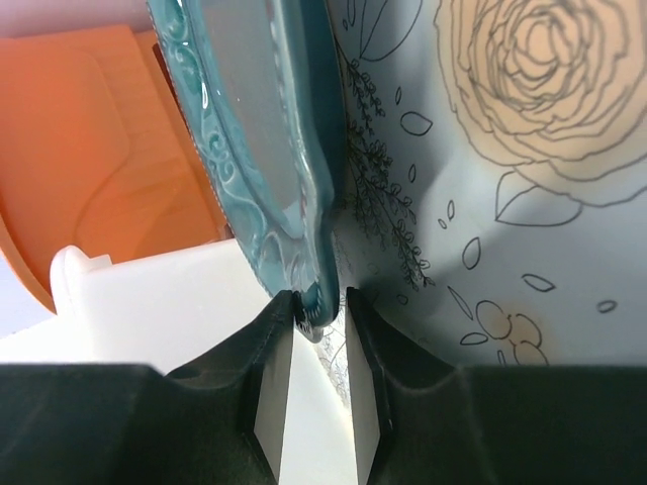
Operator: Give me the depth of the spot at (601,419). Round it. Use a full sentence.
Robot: Measured from the camera, the spot at (601,419) is 3 cm away.
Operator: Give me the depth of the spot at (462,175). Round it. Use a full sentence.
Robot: Measured from the camera, the spot at (462,175) is 7 cm away.
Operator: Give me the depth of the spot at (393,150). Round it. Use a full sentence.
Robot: Measured from the camera, the spot at (393,150) is 9 cm away.
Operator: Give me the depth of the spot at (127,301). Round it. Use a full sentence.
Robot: Measured from the camera, the spot at (127,301) is 23 cm away.
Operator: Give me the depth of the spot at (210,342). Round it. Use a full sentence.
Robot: Measured from the camera, the spot at (210,342) is 23 cm away.
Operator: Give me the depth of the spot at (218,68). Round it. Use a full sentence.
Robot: Measured from the camera, the spot at (218,68) is 19 cm away.
